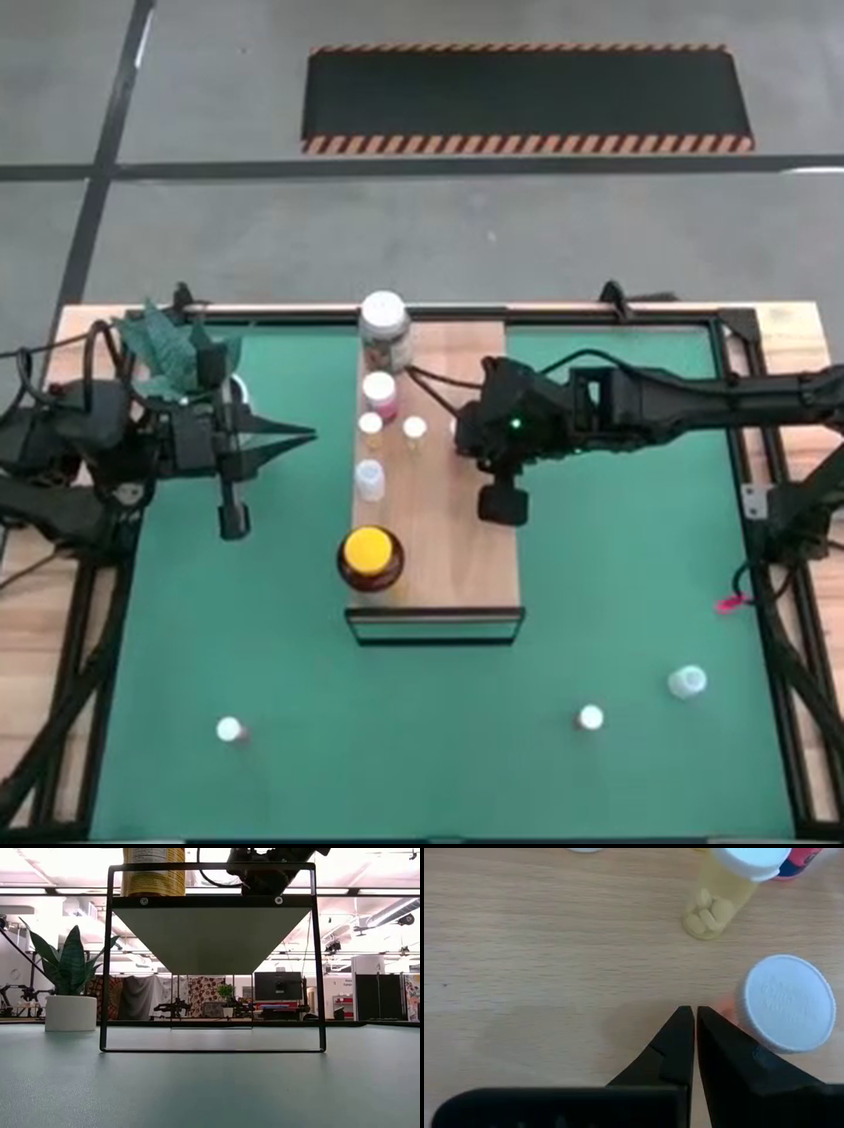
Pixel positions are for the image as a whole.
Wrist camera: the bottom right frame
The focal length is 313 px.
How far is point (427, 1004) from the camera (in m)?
0.12
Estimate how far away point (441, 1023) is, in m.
0.12
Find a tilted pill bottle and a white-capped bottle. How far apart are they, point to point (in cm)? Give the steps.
Tilted pill bottle: at (736, 865), depth ≈ 9.6 cm
White-capped bottle: at (787, 1003), depth ≈ 8.1 cm
Difference across the image ≈ 4.2 cm
Depth difference = 9.6 - 8.1 = 1.5 cm
Straight-line distance = √(difference across the image² + depth difference²) = √(4.2² + 1.5²) = 4.5 cm
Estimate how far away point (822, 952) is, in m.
0.16
